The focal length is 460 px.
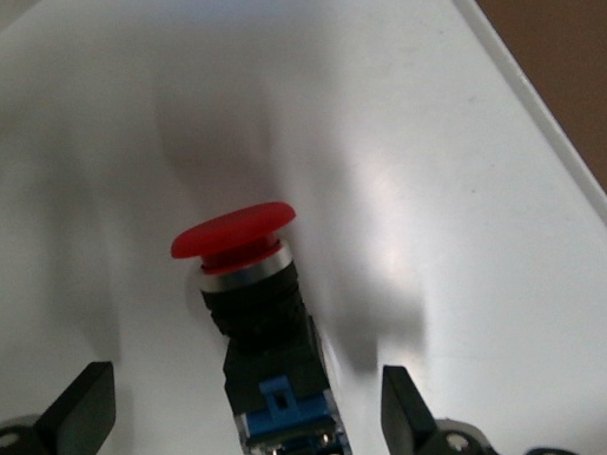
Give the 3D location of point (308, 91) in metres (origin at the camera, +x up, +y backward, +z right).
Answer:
(0.048, -0.159, 0.002)

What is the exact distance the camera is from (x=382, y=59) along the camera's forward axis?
15.8 cm

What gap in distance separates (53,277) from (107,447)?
0.07 meters

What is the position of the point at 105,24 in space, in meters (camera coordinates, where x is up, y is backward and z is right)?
(0.072, -0.155, -0.070)

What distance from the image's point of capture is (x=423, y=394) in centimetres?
17.1

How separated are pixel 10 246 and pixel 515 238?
0.603 ft

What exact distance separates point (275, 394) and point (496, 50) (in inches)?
5.37

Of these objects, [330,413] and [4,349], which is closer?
[330,413]

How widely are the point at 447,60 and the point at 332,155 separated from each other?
2.02 inches

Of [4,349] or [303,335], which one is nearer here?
[303,335]

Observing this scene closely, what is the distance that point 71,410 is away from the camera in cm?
11.9

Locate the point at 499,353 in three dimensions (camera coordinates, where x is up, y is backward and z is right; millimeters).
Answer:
(-45, -169, 70)

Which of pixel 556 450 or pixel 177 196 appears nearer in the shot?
pixel 556 450

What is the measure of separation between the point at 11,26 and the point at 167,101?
6.2 cm

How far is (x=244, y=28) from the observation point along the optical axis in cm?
15.6

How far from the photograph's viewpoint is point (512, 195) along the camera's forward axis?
0.16m

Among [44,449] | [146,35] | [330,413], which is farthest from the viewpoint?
[146,35]

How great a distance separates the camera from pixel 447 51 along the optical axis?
0.518 ft

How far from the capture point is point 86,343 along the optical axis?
167 millimetres

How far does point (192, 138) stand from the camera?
0.524ft

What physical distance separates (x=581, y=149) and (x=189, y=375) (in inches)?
6.48

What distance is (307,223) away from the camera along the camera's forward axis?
0.536ft

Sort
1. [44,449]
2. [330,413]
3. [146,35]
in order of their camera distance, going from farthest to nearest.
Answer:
1. [146,35]
2. [330,413]
3. [44,449]
